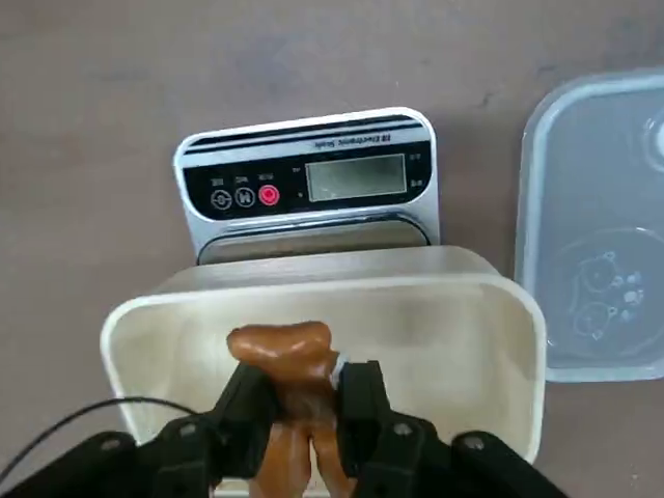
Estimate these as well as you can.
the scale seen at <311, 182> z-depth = 0.225 meters
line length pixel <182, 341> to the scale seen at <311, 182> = 0.121 meters
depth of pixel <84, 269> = 0.278 meters
